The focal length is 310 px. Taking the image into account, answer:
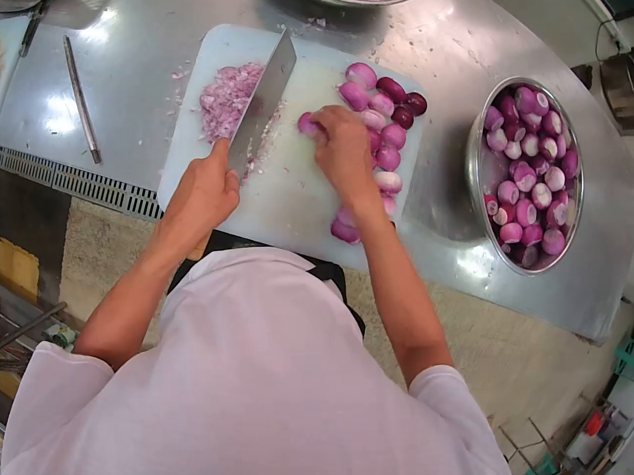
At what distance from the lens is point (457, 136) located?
524 mm

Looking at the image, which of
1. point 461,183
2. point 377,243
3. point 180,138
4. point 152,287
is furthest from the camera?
point 461,183

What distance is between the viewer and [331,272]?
476 mm

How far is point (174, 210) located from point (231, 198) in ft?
0.211

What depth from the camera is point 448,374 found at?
298 millimetres

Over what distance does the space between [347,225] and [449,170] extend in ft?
0.795

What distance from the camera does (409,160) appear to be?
486mm

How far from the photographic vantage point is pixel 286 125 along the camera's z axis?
44.9 cm

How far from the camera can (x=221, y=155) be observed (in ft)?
1.052

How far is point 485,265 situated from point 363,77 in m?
0.447

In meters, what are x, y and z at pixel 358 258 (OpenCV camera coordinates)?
(0.067, 0.033, 0.483)

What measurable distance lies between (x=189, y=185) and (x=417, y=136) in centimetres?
37.4

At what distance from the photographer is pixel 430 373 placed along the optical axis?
0.306 meters

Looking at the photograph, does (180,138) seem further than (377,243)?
Yes

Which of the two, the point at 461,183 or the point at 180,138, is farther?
the point at 461,183

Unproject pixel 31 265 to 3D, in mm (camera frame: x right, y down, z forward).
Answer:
(-1685, 170, 1220)

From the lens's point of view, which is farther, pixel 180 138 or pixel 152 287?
pixel 180 138

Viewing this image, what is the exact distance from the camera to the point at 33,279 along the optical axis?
48.86 inches

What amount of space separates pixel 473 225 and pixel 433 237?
0.106 m

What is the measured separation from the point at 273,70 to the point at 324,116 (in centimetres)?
9.4

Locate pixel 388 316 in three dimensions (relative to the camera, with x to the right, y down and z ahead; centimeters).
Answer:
(9.9, 10.5, 39.4)

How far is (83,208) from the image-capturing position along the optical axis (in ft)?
4.073

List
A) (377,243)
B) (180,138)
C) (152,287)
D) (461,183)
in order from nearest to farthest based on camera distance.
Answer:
1. (152,287)
2. (377,243)
3. (180,138)
4. (461,183)
